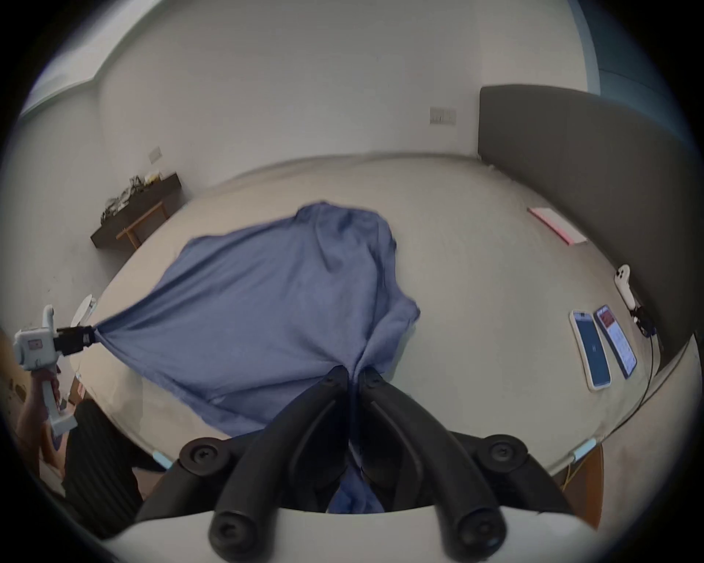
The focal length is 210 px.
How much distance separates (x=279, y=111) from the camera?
0.97 metres

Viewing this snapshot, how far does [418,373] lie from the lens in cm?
23.6

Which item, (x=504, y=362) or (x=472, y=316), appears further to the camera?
(x=472, y=316)

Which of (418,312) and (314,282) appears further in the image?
(314,282)

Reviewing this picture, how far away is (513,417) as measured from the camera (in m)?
0.17

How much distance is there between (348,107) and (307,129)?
11.51 inches

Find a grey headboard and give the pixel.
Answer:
(571, 160)

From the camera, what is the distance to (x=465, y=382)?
216mm

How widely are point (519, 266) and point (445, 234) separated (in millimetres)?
183

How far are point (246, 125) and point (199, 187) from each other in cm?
65.7

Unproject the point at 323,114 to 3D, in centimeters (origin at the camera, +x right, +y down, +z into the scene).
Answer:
(-17.0, -101.8, 99.9)

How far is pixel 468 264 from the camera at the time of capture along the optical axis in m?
0.36

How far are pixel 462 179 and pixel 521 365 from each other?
778 mm

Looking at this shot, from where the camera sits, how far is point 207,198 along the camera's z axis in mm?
1013

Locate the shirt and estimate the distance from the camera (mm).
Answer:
(273,301), 341 mm

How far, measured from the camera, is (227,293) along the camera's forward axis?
373mm

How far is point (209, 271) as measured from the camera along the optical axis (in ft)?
1.41

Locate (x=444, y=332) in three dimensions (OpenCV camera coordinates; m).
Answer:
(0.133, 0.071, 0.272)

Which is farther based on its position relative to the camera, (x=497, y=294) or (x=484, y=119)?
(x=484, y=119)
